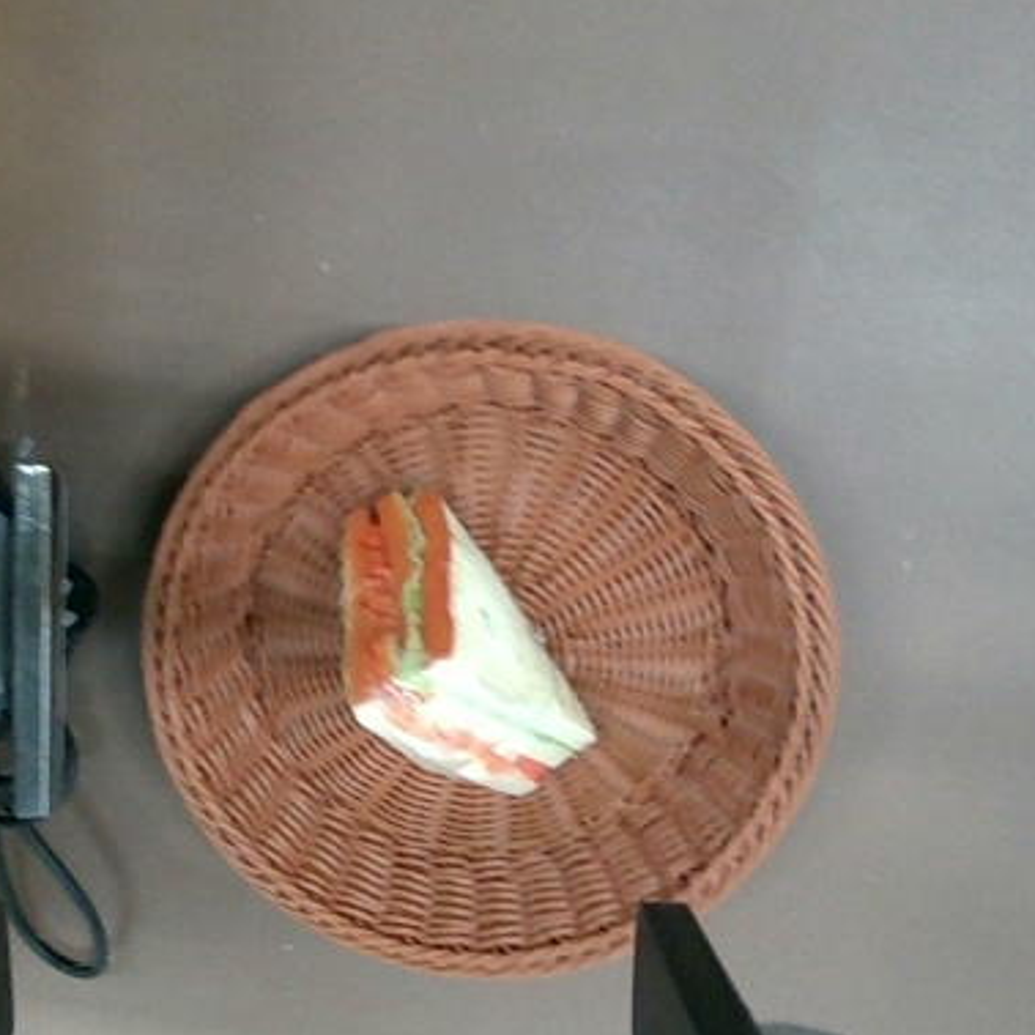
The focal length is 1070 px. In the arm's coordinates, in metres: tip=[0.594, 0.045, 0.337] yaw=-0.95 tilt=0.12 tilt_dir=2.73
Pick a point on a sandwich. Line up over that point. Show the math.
Sandwich: at (453, 647)
Spot straight below the gripper: (445, 557)
Error right in the picture ≈ 0.006 m
Error up in the picture ≈ -0.022 m
Picture right, in the arm's axes = (cos(yaw), sin(yaw)) = (cos(-0.95), sin(-0.95)) = (0.582, -0.813)
Picture up, in the arm's axes = (-sin(yaw), cos(yaw)) = (0.813, 0.582)
Move = error right · picture right + error up · picture up = 0.006 · (0.582, -0.813) + (-0.022) · (0.813, 0.582) = (-0.014, -0.018) m
Target = tip + move = (0.594, 0.045) + (-0.014, -0.018) = (0.580, 0.027) m
Length of the move = √((-0.014)² + (-0.018)²) = 0.023 m
Lined up before moving (within 0.02 m)? 0.023 ≥ 0.02, so no
